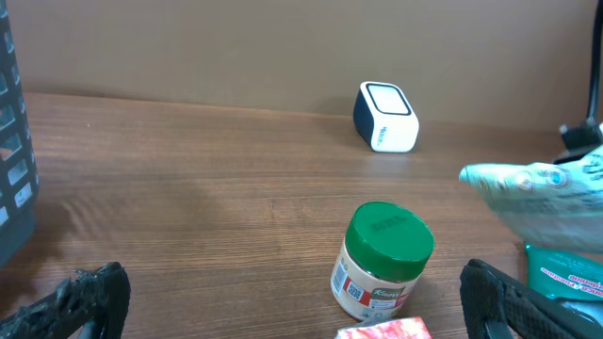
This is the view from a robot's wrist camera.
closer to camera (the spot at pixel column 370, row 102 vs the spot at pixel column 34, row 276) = The spot at pixel column 34, row 276.
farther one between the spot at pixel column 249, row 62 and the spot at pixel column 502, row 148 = The spot at pixel column 502, row 148.
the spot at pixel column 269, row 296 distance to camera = 26.9 cm.
